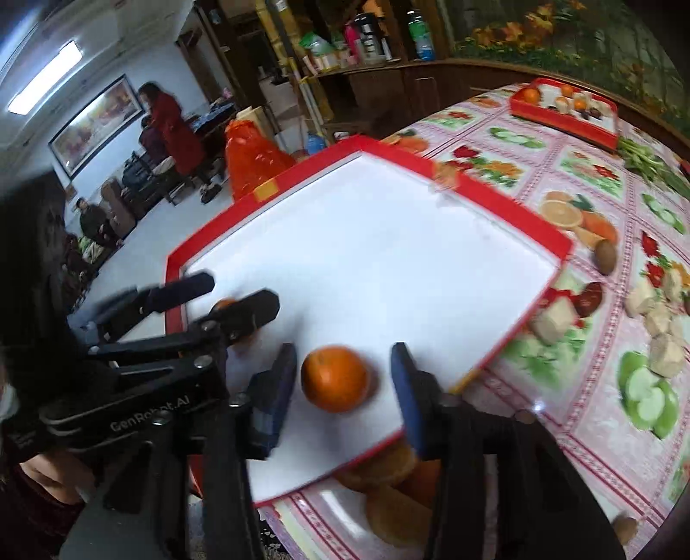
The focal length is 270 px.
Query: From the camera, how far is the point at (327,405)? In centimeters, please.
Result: 10.8
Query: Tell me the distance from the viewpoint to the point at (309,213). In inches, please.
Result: 9.8
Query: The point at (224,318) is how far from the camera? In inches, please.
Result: 4.6
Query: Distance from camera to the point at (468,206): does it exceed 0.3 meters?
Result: no
